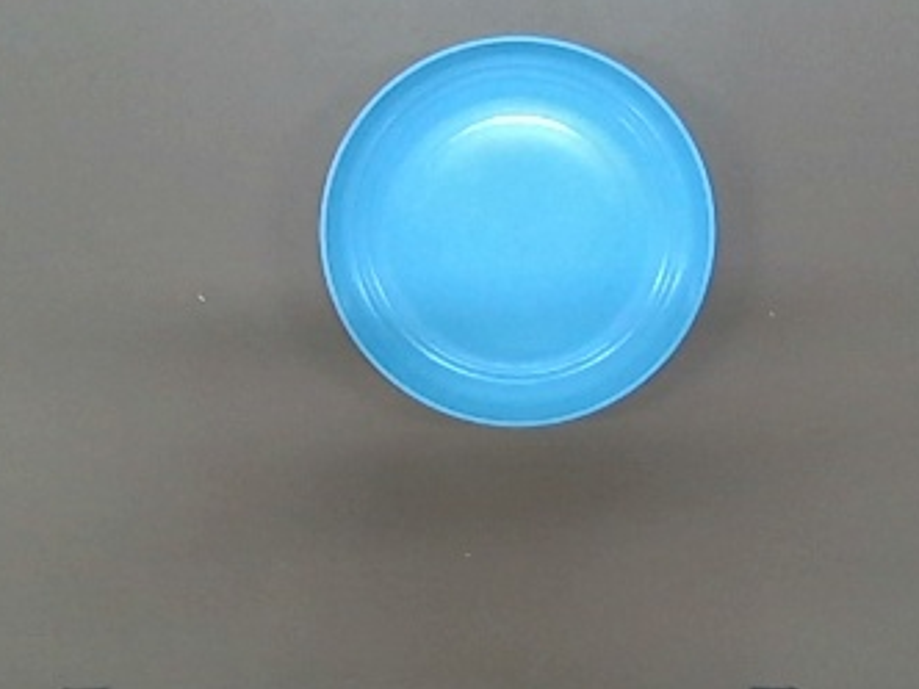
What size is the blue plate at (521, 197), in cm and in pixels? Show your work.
Actual size ~ 19.7 cm
Edges: (322, 231), (715, 231)
Apparent size = 715 - 322 = 393 px
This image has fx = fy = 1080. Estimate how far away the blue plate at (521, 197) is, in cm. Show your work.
Distance = focal length * actual size / apparent size = 1080 * 19.7 / 393 = 54.1 cm
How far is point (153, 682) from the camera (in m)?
0.615
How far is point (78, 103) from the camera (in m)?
0.550
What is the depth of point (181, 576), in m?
0.602
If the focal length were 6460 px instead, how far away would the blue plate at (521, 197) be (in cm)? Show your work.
Distance = focal length * actual size / apparent size = 6460 * 19.7 / 393 = 323.8 cm
